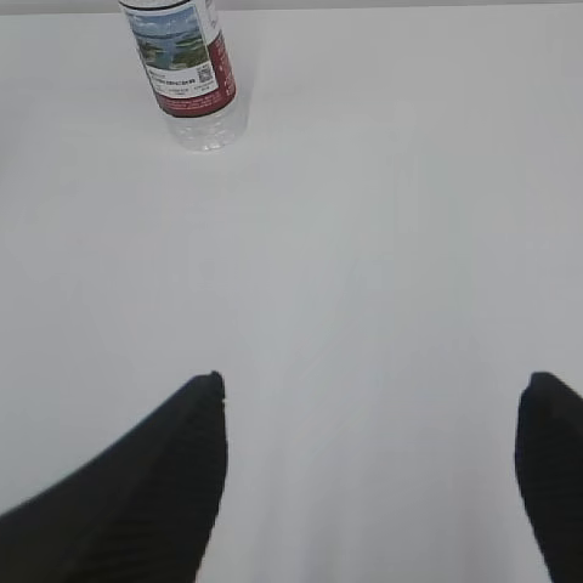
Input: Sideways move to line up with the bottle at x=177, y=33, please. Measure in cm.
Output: 12.1 cm left
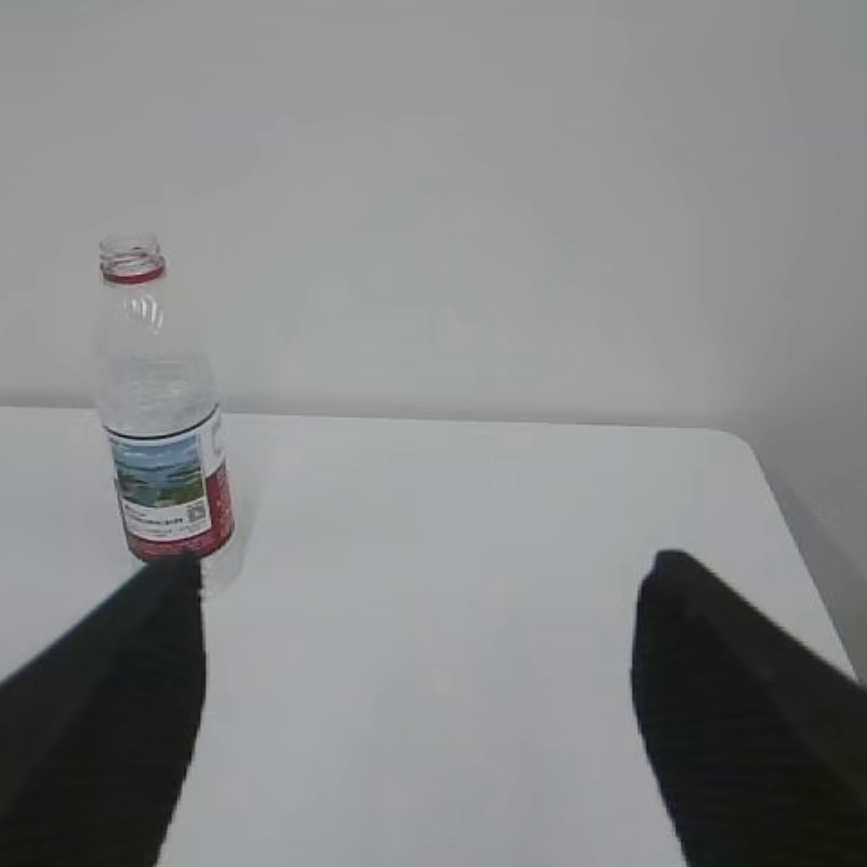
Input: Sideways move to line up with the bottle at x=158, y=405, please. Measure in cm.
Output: 12.8 cm left
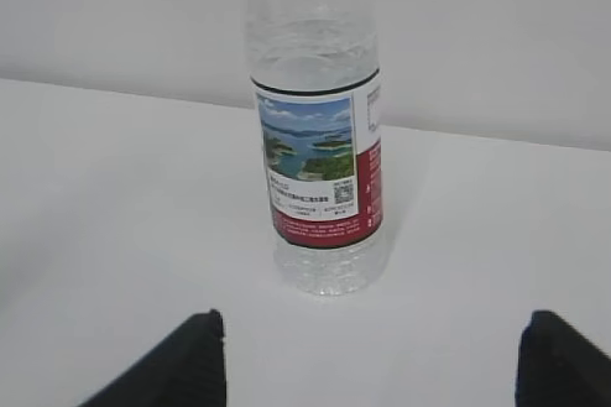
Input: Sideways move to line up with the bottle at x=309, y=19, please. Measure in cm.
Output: 2.2 cm left
